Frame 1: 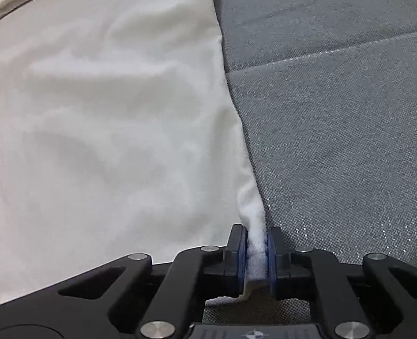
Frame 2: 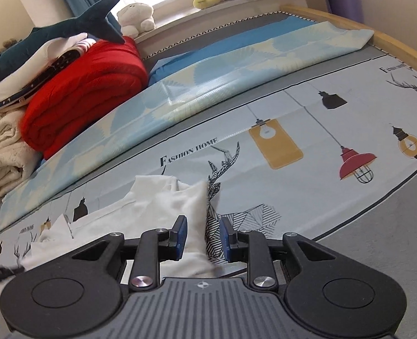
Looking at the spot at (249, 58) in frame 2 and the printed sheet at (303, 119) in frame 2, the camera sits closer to the printed sheet at (303, 119) in frame 2.
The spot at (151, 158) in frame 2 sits 456 mm from the camera.
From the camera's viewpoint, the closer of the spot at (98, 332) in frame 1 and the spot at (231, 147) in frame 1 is the spot at (98, 332) in frame 1.
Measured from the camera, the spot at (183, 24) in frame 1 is 241 mm away.
